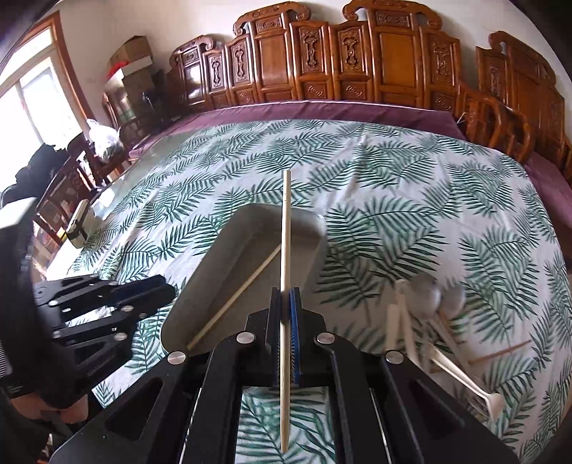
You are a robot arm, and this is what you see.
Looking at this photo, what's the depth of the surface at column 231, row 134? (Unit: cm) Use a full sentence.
The camera is separated from the surface at column 231, row 134 by 61.5 cm.
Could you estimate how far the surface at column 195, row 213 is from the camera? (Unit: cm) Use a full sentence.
From where the picture was taken, the surface at column 195, row 213 is about 39.2 cm away.
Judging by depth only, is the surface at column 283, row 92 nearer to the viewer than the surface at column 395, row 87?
No.
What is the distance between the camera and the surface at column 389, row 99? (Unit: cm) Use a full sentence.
Along the camera's viewing axis, the surface at column 389, row 99 is 87.5 cm out.
